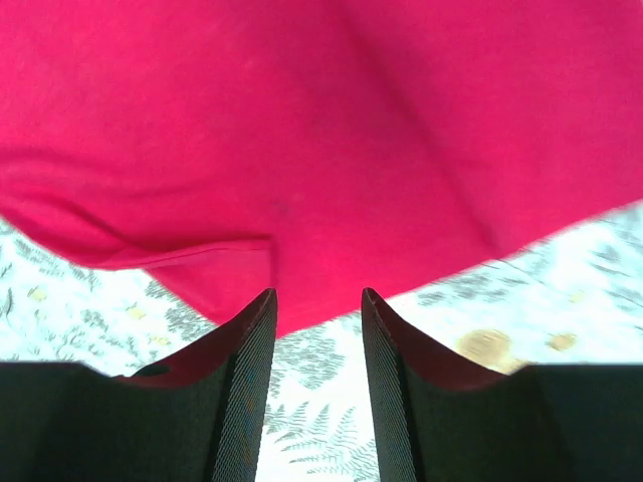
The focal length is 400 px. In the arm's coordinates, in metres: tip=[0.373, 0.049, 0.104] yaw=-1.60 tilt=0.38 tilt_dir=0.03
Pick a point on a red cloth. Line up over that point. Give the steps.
Red cloth: at (317, 150)
Going straight down, the gripper lands at: (324, 205)
Offset right in the image ~ -0.003 m
Offset up in the image ~ 0.032 m
Image right, in the arm's axes = (cos(yaw), sin(yaw)) = (cos(-1.60), sin(-1.60)) = (-0.029, -1.000)
Image up, in the arm's axes = (-sin(yaw), cos(yaw)) = (1.000, -0.029)
Move = offset right * image right + offset up * image up = -0.003 * (-0.029, -1.000) + 0.032 * (1.000, -0.029) = (0.032, 0.002) m
Goal = tip + move = (0.373, 0.049) + (0.032, 0.002) = (0.405, 0.051) m
Length of the move = sqrt(0.032**2 + 0.002**2) = 0.032 m
Lined up before the move (within 0.02 m)? 0.032 >= 0.02, so no
